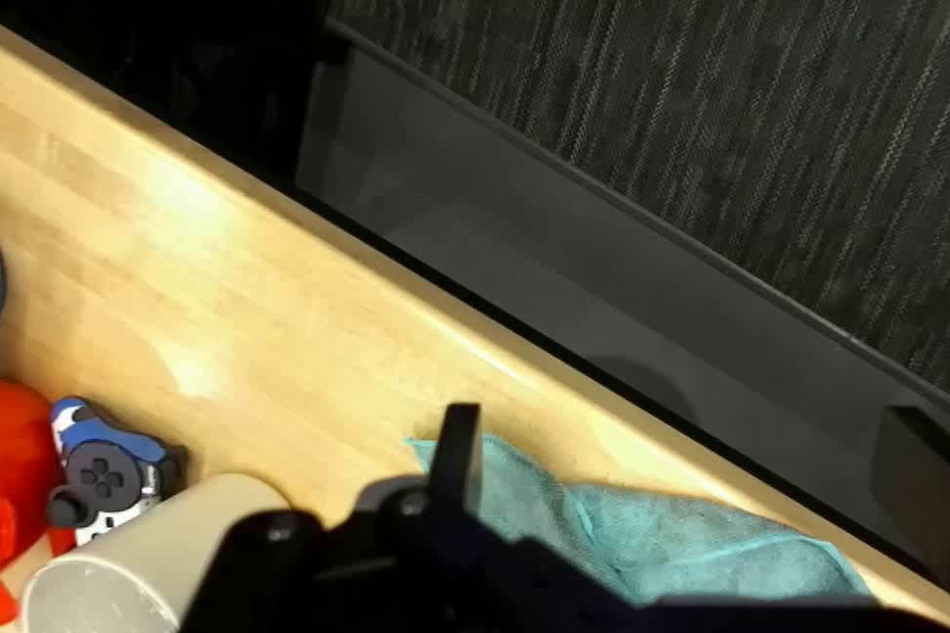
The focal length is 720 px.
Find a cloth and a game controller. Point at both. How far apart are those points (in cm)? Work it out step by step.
Cloth: at (658, 545), depth ~ 39.4 cm
Game controller: at (122, 468), depth ~ 42.2 cm
Offset across the image ~ 31.2 cm
Depth offset = 42.2 - 39.4 = 2.8 cm
Straight-line distance = sqrt(offset across the image**2 + depth offset**2) = sqrt(31.2**2 + 2.8**2) = 31.3 cm
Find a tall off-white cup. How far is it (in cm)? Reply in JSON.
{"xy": [105, 599], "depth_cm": 39.6}
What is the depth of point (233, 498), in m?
0.421
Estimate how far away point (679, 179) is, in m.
1.344
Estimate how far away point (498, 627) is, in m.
0.087
